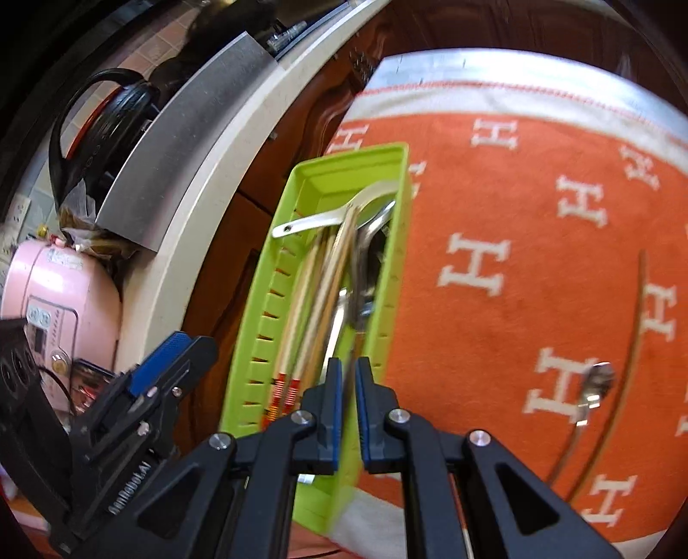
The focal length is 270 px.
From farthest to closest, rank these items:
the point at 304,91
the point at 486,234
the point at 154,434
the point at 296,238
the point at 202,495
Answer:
the point at 304,91
the point at 296,238
the point at 486,234
the point at 154,434
the point at 202,495

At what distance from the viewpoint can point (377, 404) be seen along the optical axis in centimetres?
8.9

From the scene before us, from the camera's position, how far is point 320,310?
210 mm

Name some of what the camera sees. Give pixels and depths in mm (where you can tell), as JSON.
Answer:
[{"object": "spoon", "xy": [595, 387]}, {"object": "orange cloth", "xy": [537, 214], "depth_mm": 160}]

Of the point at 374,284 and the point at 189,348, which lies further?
the point at 374,284

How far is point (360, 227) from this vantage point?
0.20 meters

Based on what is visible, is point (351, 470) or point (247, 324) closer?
point (351, 470)

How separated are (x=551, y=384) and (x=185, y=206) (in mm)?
365

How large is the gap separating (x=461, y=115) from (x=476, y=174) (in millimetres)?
95

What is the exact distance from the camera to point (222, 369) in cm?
32.1

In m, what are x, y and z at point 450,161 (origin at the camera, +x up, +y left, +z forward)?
(0.127, -0.100, 0.210)

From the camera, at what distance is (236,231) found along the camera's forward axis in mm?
297

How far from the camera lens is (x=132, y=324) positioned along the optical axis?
0.24 metres

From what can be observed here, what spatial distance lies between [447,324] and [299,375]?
0.12 metres

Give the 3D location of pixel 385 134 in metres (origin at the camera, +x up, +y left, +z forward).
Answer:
(0.185, -0.046, 0.258)

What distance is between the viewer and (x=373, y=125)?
10.71 inches

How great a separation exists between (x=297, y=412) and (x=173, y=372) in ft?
0.26

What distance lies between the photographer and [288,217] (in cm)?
23.7
